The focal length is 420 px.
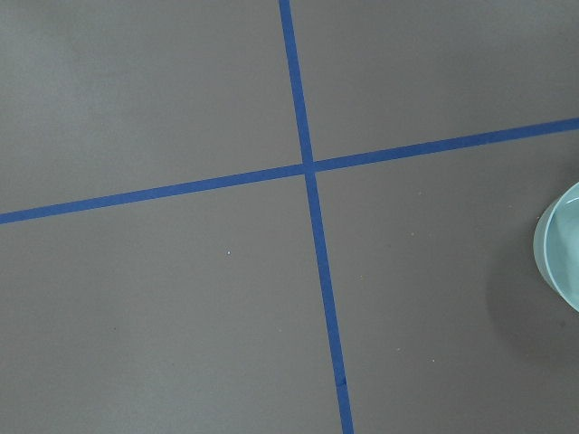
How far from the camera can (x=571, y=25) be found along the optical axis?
37.0 centimetres

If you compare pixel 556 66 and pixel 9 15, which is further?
pixel 9 15

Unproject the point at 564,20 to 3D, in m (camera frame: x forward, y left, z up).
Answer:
(0.371, -0.245, 0.177)

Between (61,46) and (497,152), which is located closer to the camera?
(497,152)

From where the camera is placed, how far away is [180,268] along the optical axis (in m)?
0.40

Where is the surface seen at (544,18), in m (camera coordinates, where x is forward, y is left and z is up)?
(0.373, -0.228, 0.179)

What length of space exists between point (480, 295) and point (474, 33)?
0.23 metres

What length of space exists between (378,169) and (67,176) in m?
0.30

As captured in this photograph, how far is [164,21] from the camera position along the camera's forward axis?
0.41 meters

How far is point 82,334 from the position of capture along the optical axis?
41.0 centimetres

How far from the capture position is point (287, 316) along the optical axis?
15.31 inches

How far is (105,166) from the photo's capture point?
1.354 feet

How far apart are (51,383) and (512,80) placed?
1.711ft

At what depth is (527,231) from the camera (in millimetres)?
369

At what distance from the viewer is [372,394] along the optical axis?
1.242ft

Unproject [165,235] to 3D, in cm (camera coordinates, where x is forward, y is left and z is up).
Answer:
(40.4, 12.0, -1.6)

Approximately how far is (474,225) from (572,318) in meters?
0.11

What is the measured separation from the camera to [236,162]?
39.9 cm

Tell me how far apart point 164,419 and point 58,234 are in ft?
0.68

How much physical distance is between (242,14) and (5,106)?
10.20 inches

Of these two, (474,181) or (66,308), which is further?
(66,308)
